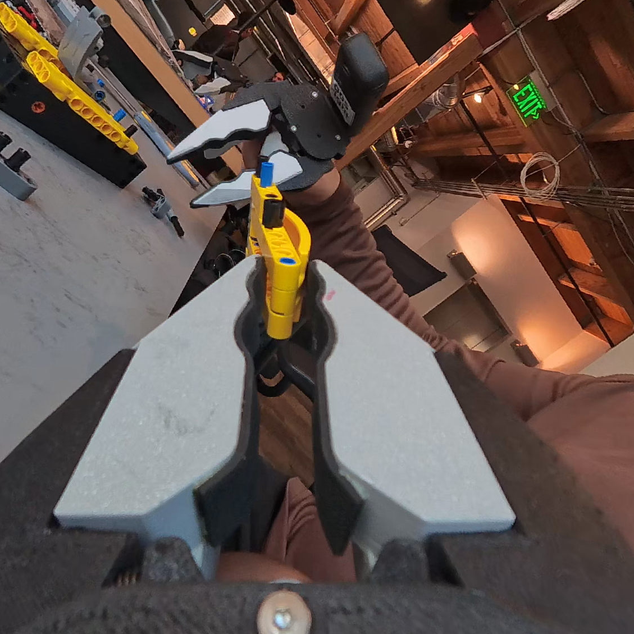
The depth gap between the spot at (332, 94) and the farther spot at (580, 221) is 165.9 in.
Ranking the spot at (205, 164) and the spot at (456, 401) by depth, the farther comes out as the spot at (205, 164).
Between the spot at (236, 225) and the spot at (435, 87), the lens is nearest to the spot at (236, 225).
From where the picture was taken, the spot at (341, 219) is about 20.3 in away.
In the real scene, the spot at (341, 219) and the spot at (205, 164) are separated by 12.2 in, point to point.
